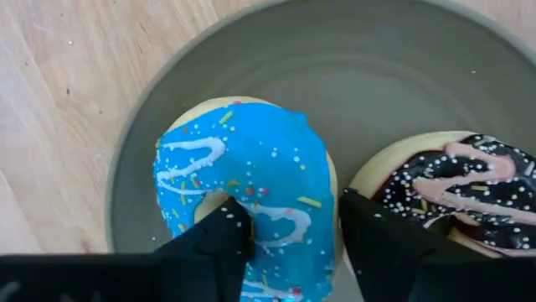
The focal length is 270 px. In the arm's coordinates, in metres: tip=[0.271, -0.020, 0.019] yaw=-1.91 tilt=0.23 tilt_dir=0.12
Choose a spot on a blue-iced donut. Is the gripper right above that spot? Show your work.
Blue-iced donut: pixel (250, 197)
Spot straight below the gripper: (295, 198)
Offset right in the image ≈ -0.014 m
Offset up in the image ≈ 0.007 m
Image right, in the arm's axes = (cos(yaw), sin(yaw)) = (cos(-1.91), sin(-1.91)) = (-0.333, -0.943)
Image up, in the arm's axes = (-sin(yaw), cos(yaw)) = (0.943, -0.333)
Move = offset right × image right + offset up × image up = -0.014 × (-0.333, -0.943) + 0.007 × (0.943, -0.333) = (0.011, 0.011) m
New position = tip + move = (0.271, -0.020) + (0.011, 0.011) = (0.282, -0.009) m
Distance to move = √(0.011² + 0.011²) = 0.016 m
Lined up (within 0.02 m)? 0.016 < 0.02, so yes
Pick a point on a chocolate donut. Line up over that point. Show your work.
Chocolate donut: pixel (453, 189)
Spot straight below the gripper: (295, 198)
Offset right in the image ≈ 0.055 m
Offset up in the image ≈ 0.008 m
Image right, in the arm's axes = (cos(yaw), sin(yaw)) = (cos(-1.91), sin(-1.91)) = (-0.333, -0.943)
Image up, in the arm's axes = (-sin(yaw), cos(yaw)) = (0.943, -0.333)
Move = offset right × image right + offset up × image up = 0.055 × (-0.333, -0.943) + 0.008 × (0.943, -0.333) = (-0.011, -0.055) m
New position = tip + move = (0.271, -0.020) + (-0.011, -0.055) = (0.260, -0.075) m
Distance to move = √((-0.011)² + (-0.055)²) = 0.056 m
Lined up before moving (within 0.02 m)? 0.056 ≥ 0.02, so no
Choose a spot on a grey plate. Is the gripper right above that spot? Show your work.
Grey plate: pixel (402, 58)
Spot straight below the gripper: (295, 198)
Offset right in the image ≈ 0.047 m
Offset up in the image ≈ 0.058 m
Image right, in the arm's axes = (cos(yaw), sin(yaw)) = (cos(-1.91), sin(-1.91)) = (-0.333, -0.943)
Image up, in the arm's axes = (-sin(yaw), cos(yaw)) = (0.943, -0.333)
Move = offset right × image right + offset up × image up = 0.047 × (-0.333, -0.943) + 0.058 × (0.943, -0.333) = (0.039, -0.064) m
New position = tip + move = (0.271, -0.020) + (0.039, -0.064) = (0.310, -0.084) m
Distance to move = √(0.039² + (-0.064)²) = 0.075 m
Lined up (within 0.02 m)? 0.075 ≥ 0.02, so no
